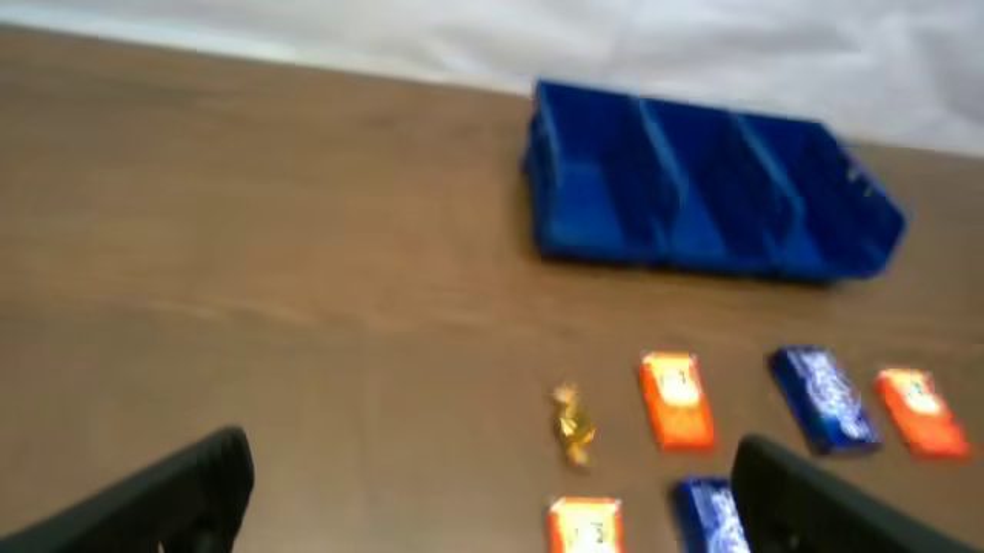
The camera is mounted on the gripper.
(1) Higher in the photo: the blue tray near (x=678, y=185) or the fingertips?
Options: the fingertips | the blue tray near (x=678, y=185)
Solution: the blue tray near (x=678, y=185)
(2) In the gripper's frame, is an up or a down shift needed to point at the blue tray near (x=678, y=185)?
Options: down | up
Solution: down
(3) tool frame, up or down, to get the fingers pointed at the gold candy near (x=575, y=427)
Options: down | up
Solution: down
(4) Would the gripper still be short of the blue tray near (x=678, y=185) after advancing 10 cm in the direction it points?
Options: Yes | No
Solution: Yes
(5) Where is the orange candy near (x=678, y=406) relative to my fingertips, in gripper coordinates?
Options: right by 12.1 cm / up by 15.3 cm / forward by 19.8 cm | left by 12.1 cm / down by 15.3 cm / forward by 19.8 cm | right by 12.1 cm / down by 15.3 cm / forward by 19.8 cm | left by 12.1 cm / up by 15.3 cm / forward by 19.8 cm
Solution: right by 12.1 cm / down by 15.3 cm / forward by 19.8 cm
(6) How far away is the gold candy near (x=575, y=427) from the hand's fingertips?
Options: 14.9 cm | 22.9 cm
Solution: 22.9 cm
